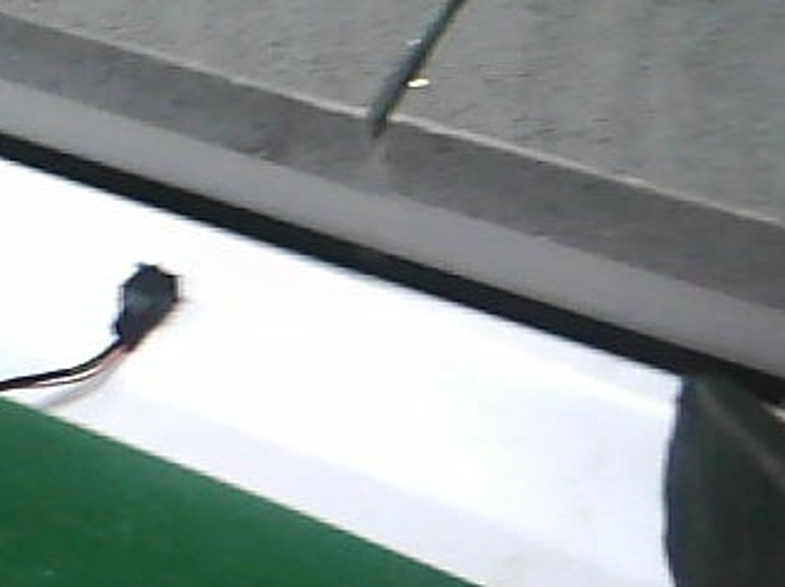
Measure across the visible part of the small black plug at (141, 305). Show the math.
True size ≈ 3.6 cm
Edges: (116, 335), (167, 274)
Size in pixels = √((167 − 116)² + (335 − 274)²) = 80 px
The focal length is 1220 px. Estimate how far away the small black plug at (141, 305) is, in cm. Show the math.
Distance = focal length × true size / size in pixels = 1220 × 3.6 / 80 = 54.9 cm
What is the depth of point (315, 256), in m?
0.559
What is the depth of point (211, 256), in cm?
55.3
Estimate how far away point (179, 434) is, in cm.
47.0
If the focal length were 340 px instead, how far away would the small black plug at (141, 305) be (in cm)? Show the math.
Distance = focal length × true size / size in pixels = 340 × 3.6 / 80 = 15.3 cm
